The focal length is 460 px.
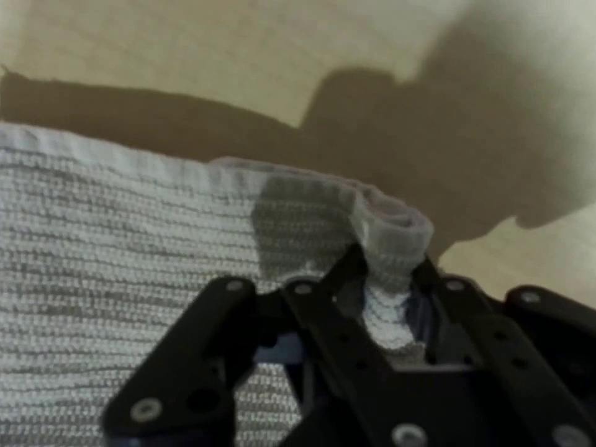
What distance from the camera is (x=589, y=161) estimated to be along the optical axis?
0.538 ft

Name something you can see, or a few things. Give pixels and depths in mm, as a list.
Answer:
- towel (87, 261): 162 mm

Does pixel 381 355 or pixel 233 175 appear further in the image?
pixel 233 175

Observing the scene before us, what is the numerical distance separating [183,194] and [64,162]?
0.040 m

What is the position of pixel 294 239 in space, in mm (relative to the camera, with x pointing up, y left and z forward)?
(-6, 1, 166)

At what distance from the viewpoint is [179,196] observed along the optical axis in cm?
15.8

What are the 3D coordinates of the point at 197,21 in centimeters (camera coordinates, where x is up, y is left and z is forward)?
(6.5, 3.2, 14.6)

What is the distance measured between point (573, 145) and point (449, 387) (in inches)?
4.60

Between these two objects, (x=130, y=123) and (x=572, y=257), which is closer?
(x=130, y=123)

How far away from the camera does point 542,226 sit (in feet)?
0.561

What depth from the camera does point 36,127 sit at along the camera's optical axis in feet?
0.491

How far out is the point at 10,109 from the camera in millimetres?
152

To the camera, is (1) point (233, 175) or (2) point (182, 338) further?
(1) point (233, 175)

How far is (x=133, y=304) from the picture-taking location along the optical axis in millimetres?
167

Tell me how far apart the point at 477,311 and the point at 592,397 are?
30mm

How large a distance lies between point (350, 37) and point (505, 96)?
57 mm

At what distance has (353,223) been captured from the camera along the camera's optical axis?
0.156 metres

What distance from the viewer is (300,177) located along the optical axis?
0.511ft
